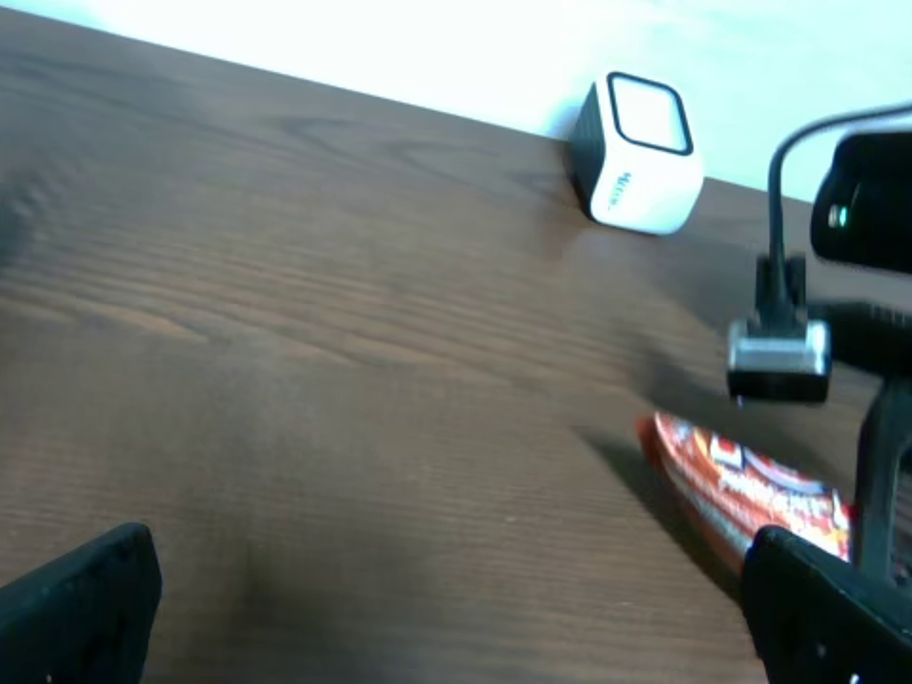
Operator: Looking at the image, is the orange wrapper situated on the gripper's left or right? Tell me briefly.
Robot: Confirmed: right.
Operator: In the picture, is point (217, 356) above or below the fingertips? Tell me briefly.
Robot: Point (217, 356) appears above the fingertips in the picture.
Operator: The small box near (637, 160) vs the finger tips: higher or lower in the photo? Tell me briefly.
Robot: In the photo, the small box near (637, 160) appears higher than the finger tips.
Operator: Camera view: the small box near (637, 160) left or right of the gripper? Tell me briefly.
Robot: Right, that's it.
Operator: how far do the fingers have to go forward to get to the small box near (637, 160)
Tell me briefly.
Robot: 417 millimeters along the approach axis.
